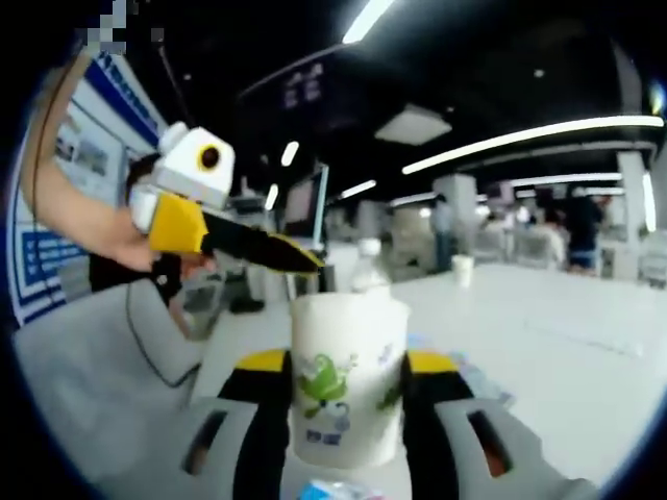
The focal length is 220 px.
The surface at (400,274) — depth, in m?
Around 3.741 m.
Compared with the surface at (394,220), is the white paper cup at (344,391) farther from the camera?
No.
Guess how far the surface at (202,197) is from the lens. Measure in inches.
Around 6.5 in.
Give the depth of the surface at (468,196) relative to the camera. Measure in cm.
It's about 427.0 cm away.
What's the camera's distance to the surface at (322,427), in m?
It's about 0.075 m away.
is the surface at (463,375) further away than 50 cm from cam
No.
